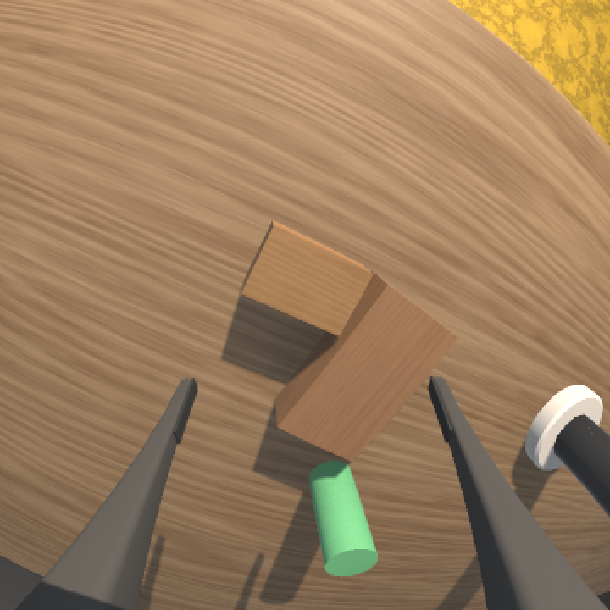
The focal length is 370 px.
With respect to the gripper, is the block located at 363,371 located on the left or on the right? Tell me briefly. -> Right, no doubt.
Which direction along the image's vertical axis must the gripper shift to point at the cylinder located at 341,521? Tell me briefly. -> Down, in its own frame.
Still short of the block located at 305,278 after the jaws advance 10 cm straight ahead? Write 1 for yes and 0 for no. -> 0
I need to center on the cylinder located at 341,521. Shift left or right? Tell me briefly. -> The cylinder located at 341,521? right.
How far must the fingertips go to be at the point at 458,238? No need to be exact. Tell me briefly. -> 16 cm away.
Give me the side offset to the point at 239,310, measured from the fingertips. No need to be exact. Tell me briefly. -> Estimate: 4 cm to the left.
